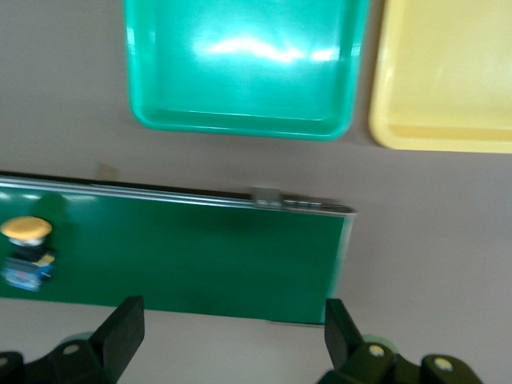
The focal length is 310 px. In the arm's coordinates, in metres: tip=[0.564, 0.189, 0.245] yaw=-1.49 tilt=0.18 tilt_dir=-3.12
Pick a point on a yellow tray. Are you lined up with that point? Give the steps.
Yellow tray: at (442, 98)
Going straight down, the gripper lands at: (249, 182)
Error right in the image: about 0.233 m
Error up in the image: about 0.103 m
Image right, in the arm's axes = (cos(yaw), sin(yaw)) = (cos(-1.49), sin(-1.49)) = (0.081, -0.997)
Image up, in the arm's axes = (-sin(yaw), cos(yaw)) = (0.997, 0.081)
Move = error right * image right + error up * image up = 0.233 * (0.081, -0.997) + 0.103 * (0.997, 0.081) = (0.122, -0.224) m
Goal = tip + move = (0.564, 0.189) + (0.122, -0.224) = (0.686, -0.035) m
Distance to move = sqrt(0.122^2 + (-0.224)^2) = 0.255 m
Lined up (within 0.02 m)? 0.255 >= 0.02, so no
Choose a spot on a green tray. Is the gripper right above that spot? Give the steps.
Green tray: at (237, 67)
Going straight down, the gripper lands at: (249, 182)
Error right in the image: about -0.011 m
Error up in the image: about 0.139 m
Image right, in the arm's axes = (cos(yaw), sin(yaw)) = (cos(-1.49), sin(-1.49)) = (0.081, -0.997)
Image up, in the arm's axes = (-sin(yaw), cos(yaw)) = (0.997, 0.081)
Move = error right * image right + error up * image up = -0.011 * (0.081, -0.997) + 0.139 * (0.997, 0.081) = (0.138, 0.022) m
Goal = tip + move = (0.564, 0.189) + (0.138, 0.022) = (0.702, 0.211) m
Distance to move = sqrt(0.138^2 + 0.022^2) = 0.140 m
Lined up (within 0.02 m)? 0.140 >= 0.02, so no
